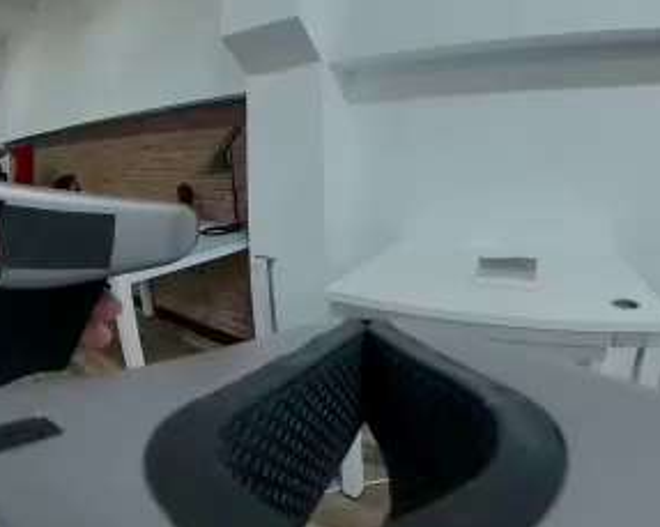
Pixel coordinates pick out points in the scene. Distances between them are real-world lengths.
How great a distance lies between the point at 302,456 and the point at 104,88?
278.3 centimetres

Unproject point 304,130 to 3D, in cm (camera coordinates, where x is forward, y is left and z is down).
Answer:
(124.4, 10.5, -49.3)

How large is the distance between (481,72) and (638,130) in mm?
590

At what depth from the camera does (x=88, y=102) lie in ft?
7.221

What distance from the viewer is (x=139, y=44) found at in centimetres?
176.7

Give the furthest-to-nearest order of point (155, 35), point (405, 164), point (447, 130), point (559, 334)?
point (155, 35) > point (405, 164) > point (447, 130) > point (559, 334)

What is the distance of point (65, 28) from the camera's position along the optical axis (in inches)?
91.62

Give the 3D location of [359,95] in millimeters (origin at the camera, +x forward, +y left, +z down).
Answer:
(1283, -112, -669)

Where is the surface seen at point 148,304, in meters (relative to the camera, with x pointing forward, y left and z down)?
(2.376, 1.229, 0.327)

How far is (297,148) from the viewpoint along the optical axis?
4.201 feet

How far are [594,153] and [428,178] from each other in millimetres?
603

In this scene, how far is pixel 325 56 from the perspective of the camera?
1.135 meters

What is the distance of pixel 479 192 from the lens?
116.1cm

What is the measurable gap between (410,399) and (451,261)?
1.028 meters

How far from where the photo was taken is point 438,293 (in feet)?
2.765

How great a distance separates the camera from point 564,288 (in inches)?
30.28

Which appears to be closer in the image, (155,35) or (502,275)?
(502,275)

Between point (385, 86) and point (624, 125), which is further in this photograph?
point (385, 86)

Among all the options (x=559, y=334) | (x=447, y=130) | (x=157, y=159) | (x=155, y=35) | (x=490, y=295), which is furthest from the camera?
(x=157, y=159)

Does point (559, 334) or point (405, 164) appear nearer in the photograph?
point (559, 334)

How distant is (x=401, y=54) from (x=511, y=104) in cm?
43.8

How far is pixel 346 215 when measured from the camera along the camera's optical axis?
1.412 meters

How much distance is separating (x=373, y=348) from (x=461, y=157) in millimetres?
1205
